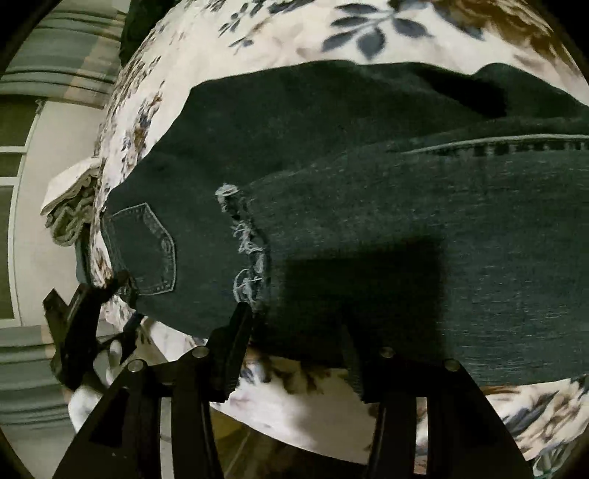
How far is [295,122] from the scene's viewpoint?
10.7cm

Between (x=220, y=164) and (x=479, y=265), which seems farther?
(x=220, y=164)

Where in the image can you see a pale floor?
(37, 258)

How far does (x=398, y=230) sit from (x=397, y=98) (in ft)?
0.210

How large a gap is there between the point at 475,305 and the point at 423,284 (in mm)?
28

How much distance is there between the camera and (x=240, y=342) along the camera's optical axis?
85mm

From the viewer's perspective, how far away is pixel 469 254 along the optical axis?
0.248ft

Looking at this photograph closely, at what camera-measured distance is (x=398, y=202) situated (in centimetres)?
8.9

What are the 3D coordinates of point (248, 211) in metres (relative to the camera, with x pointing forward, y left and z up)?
(0.122, 0.025, 0.020)

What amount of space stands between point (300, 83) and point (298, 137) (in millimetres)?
35

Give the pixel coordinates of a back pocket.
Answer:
[147,251]

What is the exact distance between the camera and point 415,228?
0.087m

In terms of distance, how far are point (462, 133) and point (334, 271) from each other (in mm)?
89

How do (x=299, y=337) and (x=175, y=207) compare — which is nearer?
(x=299, y=337)

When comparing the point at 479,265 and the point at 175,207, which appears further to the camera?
the point at 175,207

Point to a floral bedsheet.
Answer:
(331, 32)

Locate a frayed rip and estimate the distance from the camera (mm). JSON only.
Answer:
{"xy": [246, 236], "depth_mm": 123}

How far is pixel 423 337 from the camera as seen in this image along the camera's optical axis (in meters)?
0.084

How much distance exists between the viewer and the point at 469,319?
0.074m

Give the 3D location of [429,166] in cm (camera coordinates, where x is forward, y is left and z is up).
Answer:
(8.0, -5.8, 3.5)

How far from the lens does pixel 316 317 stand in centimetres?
10.7
